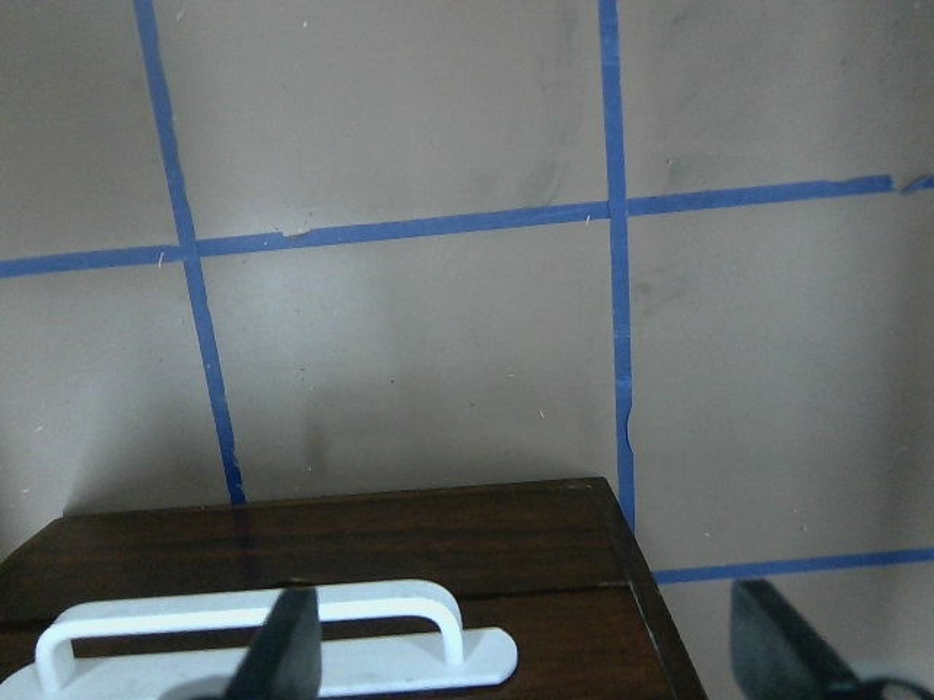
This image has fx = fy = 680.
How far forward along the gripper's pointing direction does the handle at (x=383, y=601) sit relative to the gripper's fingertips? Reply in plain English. Around 0.092 m forward.
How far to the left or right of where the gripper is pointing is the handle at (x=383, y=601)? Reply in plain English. Something like 0.046 m to the left.
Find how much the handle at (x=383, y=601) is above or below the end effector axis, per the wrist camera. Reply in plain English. It's 0.047 m down.
